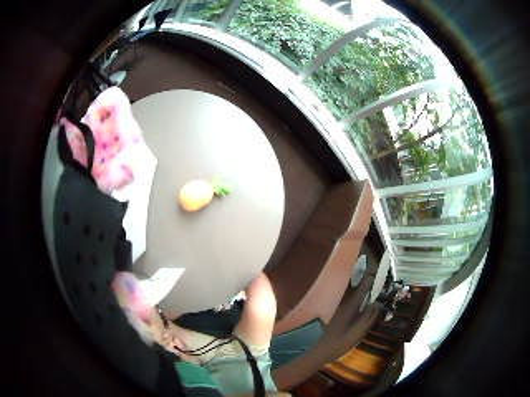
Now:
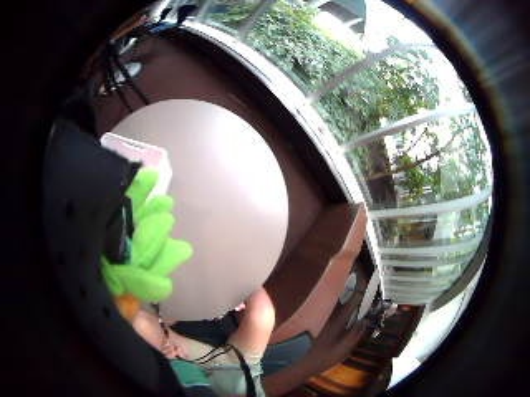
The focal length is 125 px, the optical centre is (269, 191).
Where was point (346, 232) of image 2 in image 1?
[352, 212]
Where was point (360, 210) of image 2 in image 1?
[365, 188]
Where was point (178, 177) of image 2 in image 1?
[163, 165]
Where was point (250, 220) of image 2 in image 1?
[242, 202]
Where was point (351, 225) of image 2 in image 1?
[357, 204]
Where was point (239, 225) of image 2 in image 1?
[230, 208]
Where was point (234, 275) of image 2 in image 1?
[230, 261]
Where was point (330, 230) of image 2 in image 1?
[335, 210]
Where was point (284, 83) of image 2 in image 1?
[273, 65]
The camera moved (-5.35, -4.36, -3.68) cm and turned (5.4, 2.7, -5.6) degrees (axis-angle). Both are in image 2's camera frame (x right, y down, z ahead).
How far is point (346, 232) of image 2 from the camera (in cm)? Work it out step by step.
Same point in image 1: (352, 212)
Lens distortion: too large to triangulate
Depth by eye: about 90.0 cm
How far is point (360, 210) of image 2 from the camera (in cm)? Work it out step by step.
Same point in image 1: (365, 188)
Lens distortion: too large to triangulate
Depth by eye: about 102.7 cm
